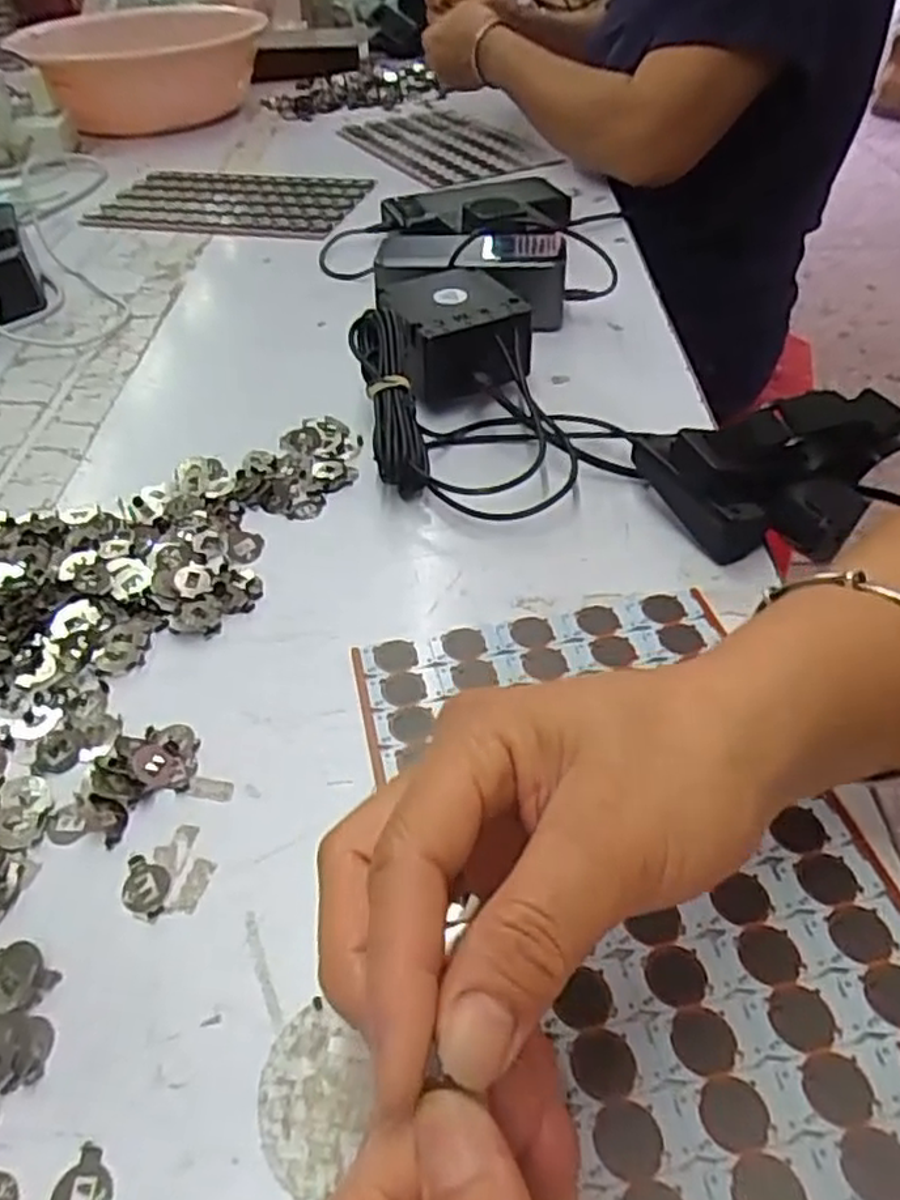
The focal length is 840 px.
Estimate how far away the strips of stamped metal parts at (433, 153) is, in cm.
95.5
